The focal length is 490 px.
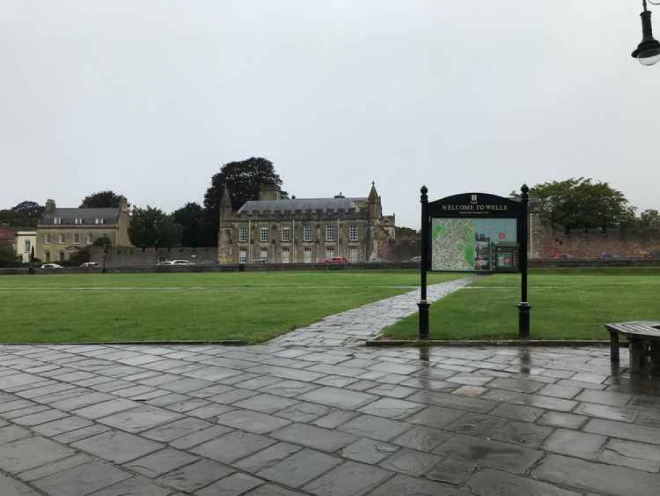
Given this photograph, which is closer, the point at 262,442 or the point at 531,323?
the point at 262,442

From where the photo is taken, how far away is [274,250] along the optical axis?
7112 centimetres

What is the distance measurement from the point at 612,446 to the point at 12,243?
87905 millimetres

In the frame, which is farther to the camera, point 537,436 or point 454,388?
point 454,388

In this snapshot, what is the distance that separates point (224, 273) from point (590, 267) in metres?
29.4

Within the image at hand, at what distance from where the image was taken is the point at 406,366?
20.8 feet

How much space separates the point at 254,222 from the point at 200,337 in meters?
63.3

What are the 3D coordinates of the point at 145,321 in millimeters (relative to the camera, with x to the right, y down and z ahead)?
(-4164, 1658, 10945)

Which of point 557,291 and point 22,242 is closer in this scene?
point 557,291

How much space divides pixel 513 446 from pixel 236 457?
2059 millimetres

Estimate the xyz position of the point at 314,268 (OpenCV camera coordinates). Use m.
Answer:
(-1.50, 1.97, 46.00)

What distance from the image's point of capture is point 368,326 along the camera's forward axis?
9875 mm

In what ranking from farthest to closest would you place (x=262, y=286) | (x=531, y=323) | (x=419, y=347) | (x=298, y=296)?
1. (x=262, y=286)
2. (x=298, y=296)
3. (x=531, y=323)
4. (x=419, y=347)

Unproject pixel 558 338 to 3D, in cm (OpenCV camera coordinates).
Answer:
(371, 146, 789)

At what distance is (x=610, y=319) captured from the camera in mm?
9719

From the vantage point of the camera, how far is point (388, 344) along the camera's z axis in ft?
25.9

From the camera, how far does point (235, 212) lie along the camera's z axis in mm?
72312

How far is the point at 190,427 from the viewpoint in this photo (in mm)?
4172

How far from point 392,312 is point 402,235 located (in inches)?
2467

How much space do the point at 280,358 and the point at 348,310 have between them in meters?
5.94

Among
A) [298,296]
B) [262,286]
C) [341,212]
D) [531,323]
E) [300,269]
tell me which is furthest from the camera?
[341,212]

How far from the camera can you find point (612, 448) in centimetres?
357

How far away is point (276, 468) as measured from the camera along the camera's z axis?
335 cm
